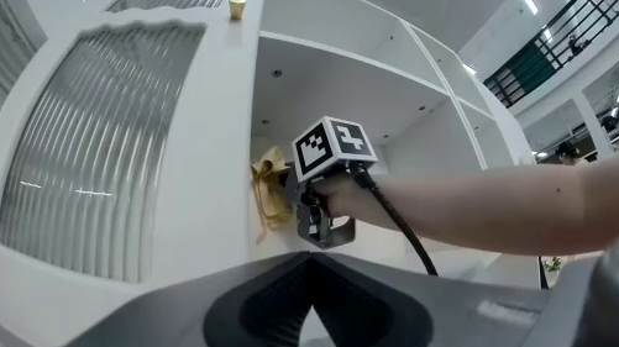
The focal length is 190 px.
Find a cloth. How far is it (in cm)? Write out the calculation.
Location: (268, 194)
Opposite edges: (265, 152), (276, 228)
Apparent size = sqrt((276 - 265)**2 + (228 - 152)**2) = 77 px
True size ~ 14.7 cm
Depth = focal length * true size / apparent size = 190 * 14.7 / 77 = 36.3 cm
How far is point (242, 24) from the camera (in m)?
0.180
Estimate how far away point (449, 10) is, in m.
1.922
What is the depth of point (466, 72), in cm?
50.1
